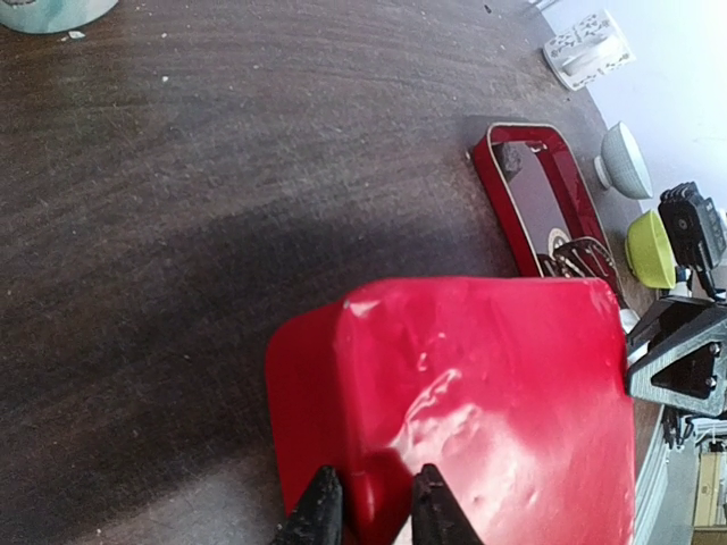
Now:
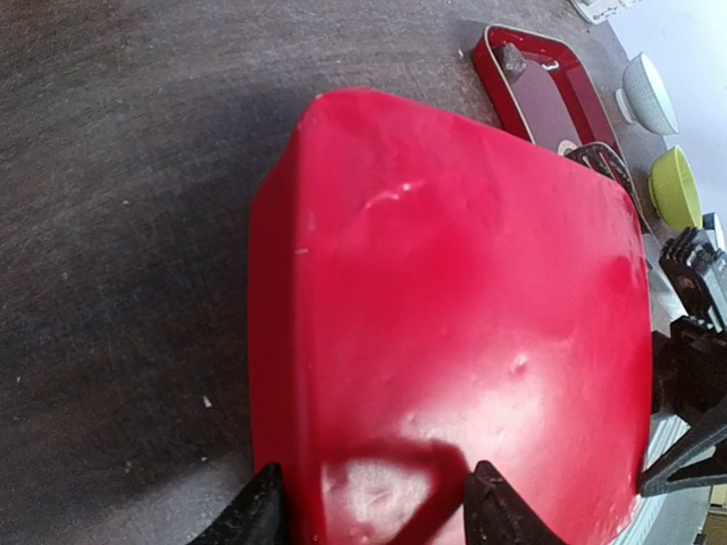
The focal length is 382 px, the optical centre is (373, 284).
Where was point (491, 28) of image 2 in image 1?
[493, 129]
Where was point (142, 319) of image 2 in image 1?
[218, 467]
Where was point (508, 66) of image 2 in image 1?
[507, 167]
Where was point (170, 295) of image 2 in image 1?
[242, 443]
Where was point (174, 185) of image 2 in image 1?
[232, 336]
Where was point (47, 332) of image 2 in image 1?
[124, 487]
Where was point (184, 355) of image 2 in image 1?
[259, 493]
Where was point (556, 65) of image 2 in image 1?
[543, 147]
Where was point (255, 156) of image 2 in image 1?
[303, 299]
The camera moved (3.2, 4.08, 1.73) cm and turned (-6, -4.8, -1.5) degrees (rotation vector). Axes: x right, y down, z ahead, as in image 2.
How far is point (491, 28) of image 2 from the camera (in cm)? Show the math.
Same point in image 1: (493, 129)
Lens distortion: too large to triangulate
Depth ~ 21.7 cm
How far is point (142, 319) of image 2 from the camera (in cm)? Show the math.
Same point in image 1: (218, 467)
Lens distortion: too large to triangulate
Depth ~ 11.6 cm
